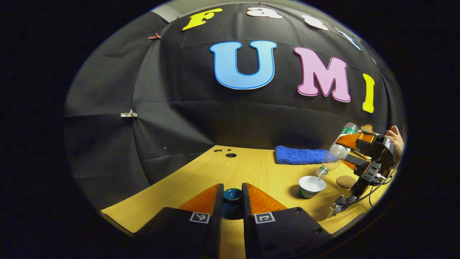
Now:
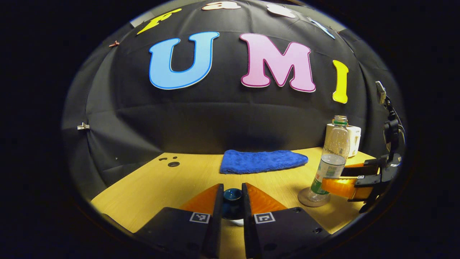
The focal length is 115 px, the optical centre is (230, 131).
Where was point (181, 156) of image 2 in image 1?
[234, 149]
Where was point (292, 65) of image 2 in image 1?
[334, 79]
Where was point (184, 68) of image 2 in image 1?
[251, 72]
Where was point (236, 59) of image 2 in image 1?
[292, 69]
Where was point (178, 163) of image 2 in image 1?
[235, 154]
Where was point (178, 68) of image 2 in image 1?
[244, 71]
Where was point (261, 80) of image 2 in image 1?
[311, 90]
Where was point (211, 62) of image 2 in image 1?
[274, 69]
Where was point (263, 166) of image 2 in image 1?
[309, 159]
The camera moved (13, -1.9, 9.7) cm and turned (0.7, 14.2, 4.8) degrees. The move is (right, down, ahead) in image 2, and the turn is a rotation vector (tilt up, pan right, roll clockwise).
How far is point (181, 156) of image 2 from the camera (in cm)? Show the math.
In image 1: (234, 149)
Lens distortion: too large to triangulate
Depth ≈ 53.2 cm
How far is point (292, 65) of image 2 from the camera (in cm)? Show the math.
In image 1: (334, 79)
Lens distortion: too large to triangulate
Depth ≈ 34.7 cm
